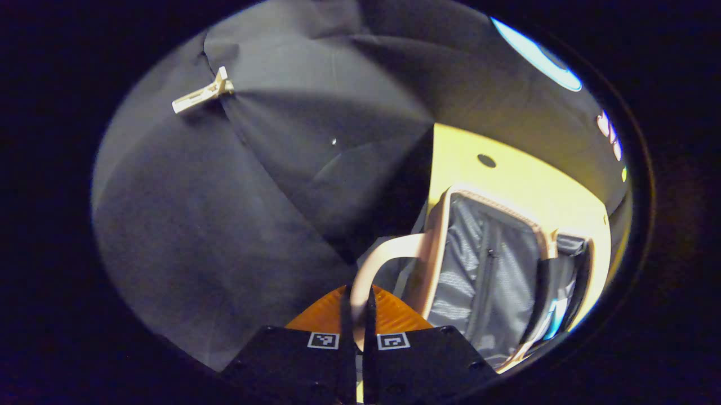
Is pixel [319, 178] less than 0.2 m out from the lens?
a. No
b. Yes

a

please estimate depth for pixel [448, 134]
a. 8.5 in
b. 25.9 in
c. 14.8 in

c

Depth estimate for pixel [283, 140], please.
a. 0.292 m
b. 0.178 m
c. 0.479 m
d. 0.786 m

a

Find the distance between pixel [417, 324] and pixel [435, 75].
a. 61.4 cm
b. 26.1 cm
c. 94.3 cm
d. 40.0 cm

d

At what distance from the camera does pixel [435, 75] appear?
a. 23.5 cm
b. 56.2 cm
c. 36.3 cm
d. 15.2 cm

a

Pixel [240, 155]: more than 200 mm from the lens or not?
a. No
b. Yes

b

